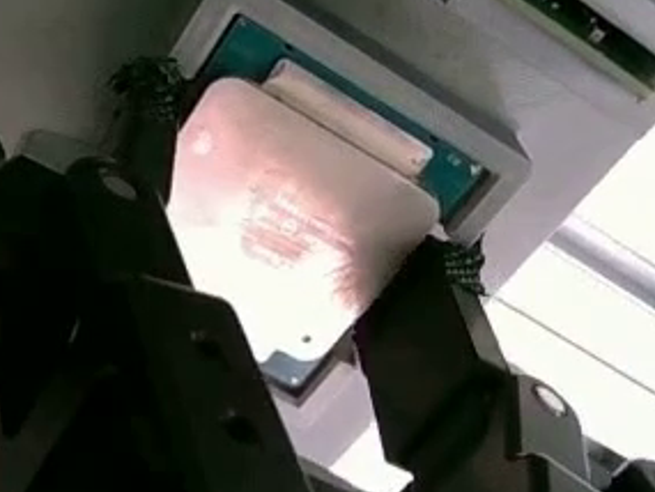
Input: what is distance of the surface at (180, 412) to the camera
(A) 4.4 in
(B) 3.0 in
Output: B
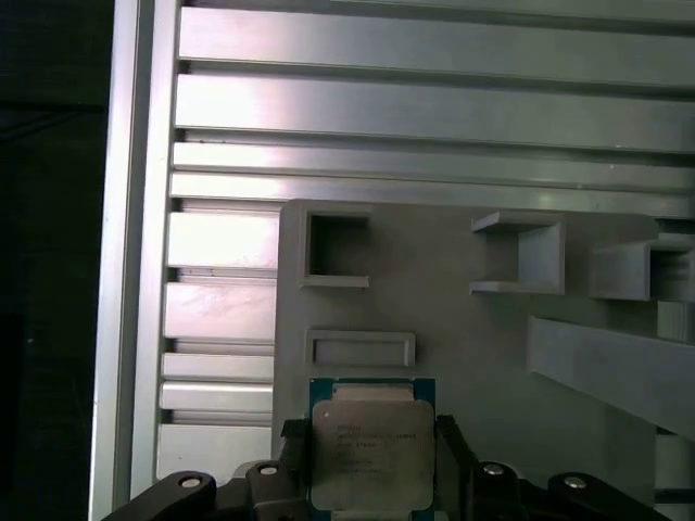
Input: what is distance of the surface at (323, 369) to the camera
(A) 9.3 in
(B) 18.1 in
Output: A
